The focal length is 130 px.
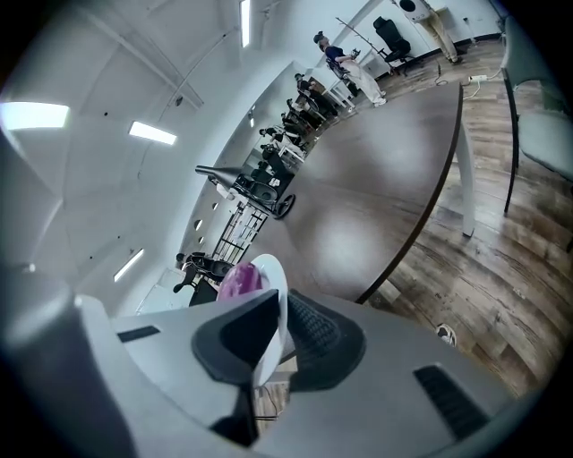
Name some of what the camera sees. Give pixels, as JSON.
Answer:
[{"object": "eggplant", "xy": [237, 280]}, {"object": "plate", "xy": [269, 267]}]

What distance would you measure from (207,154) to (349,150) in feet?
13.41

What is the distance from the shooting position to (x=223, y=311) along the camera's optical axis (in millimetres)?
65

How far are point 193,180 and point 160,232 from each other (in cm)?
213.8

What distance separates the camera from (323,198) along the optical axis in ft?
1.40

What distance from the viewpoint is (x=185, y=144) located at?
285.3 centimetres

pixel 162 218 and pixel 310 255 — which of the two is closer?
pixel 310 255

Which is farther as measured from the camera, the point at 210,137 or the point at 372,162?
the point at 210,137

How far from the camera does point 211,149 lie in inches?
126.44

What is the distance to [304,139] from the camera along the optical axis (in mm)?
4342

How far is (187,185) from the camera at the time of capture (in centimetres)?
334.1

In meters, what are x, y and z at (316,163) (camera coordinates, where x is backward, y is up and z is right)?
(-0.646, 0.325, 0.156)

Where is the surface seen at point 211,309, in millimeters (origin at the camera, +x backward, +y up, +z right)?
(-65, -48, -43)

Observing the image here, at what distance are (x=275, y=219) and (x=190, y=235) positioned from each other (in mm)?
4780

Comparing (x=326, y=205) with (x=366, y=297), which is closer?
(x=366, y=297)

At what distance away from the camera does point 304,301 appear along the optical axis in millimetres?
84

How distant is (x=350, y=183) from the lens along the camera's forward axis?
336mm

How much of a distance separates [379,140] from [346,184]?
162mm
